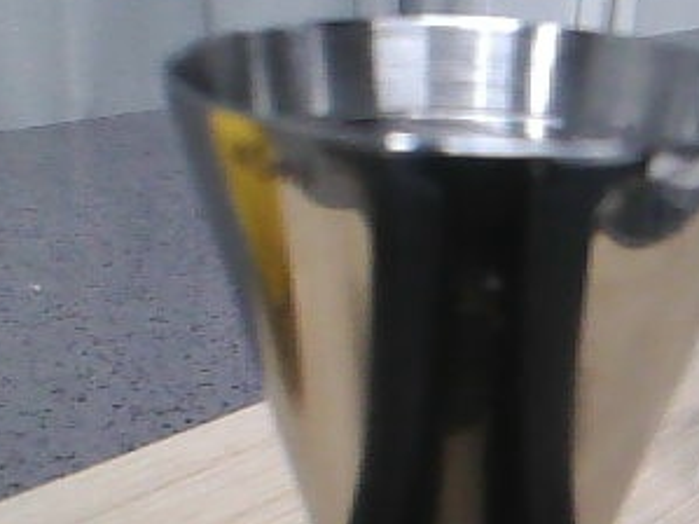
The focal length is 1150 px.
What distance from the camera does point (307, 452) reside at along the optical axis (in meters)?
0.085

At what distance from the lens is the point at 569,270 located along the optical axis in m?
0.065

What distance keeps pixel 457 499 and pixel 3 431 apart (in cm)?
24.6

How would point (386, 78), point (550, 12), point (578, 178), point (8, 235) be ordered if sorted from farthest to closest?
1. point (550, 12)
2. point (8, 235)
3. point (386, 78)
4. point (578, 178)

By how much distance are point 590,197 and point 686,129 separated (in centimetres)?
3.9

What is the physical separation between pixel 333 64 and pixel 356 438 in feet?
0.132

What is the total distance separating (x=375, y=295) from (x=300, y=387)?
0.014 m

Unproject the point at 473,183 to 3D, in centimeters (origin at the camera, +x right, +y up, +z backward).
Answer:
(0.7, 0.4, -6.2)

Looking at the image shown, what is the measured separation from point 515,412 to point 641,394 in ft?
0.036

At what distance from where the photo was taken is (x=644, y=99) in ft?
0.336

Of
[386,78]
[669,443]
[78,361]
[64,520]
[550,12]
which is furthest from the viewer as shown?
[550,12]

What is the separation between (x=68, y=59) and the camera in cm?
60.4

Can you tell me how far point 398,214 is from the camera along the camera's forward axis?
2.51 inches

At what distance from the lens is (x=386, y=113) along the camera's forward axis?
0.108 metres

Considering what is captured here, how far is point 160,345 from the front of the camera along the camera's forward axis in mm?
356

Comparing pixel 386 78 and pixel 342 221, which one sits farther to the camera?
pixel 386 78

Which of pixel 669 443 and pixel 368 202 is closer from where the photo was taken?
pixel 368 202

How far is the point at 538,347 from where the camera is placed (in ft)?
0.228

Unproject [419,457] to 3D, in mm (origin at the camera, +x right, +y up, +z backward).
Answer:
(5, -13, -77)

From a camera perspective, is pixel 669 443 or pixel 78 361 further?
pixel 78 361

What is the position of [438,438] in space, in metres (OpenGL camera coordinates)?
(0.006, -0.012, -0.075)

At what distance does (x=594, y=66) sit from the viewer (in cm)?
10.6
